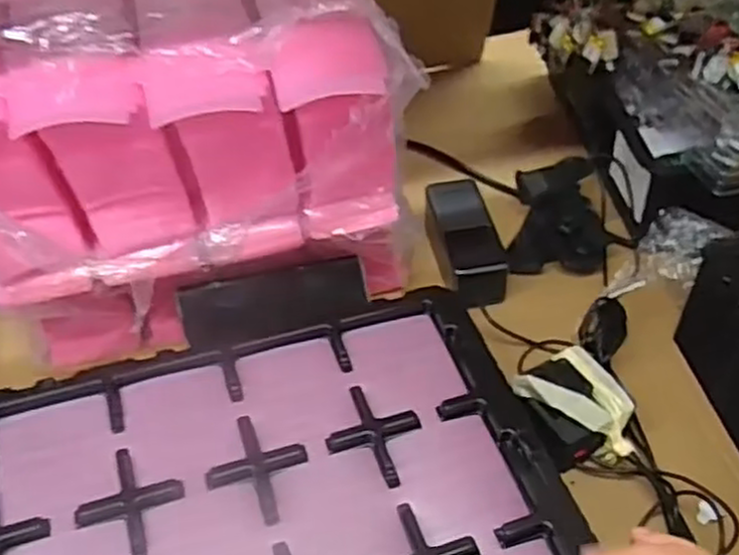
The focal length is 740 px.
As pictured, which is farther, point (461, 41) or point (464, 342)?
point (461, 41)

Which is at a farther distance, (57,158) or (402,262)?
(402,262)

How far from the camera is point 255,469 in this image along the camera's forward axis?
48.9 cm

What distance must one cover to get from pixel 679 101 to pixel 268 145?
38.2 cm

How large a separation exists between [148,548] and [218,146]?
0.280m

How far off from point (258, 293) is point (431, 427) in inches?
11.02

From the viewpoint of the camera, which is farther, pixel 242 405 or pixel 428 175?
pixel 428 175

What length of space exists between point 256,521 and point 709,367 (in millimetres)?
391

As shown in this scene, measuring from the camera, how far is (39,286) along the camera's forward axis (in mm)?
589

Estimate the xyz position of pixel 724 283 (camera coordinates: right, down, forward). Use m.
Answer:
(0.282, 0.005, 0.572)

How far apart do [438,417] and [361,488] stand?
0.256ft

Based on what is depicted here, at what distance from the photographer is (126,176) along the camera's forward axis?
56.3cm

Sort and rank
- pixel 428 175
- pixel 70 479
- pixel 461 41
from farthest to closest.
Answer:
pixel 461 41 > pixel 428 175 > pixel 70 479

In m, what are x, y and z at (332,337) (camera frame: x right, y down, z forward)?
(-0.026, 0.048, 0.570)

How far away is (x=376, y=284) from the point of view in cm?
68.6

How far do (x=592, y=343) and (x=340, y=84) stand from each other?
0.925ft

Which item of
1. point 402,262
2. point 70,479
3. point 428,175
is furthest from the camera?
point 428,175

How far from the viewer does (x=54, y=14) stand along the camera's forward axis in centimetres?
54.7

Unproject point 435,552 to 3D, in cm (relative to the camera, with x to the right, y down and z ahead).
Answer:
(4.1, 17.0, 43.6)

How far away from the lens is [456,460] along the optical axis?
49.1 cm

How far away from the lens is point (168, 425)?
20.48 inches

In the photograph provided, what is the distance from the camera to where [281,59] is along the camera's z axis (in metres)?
0.517

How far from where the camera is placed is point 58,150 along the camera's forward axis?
1.741ft
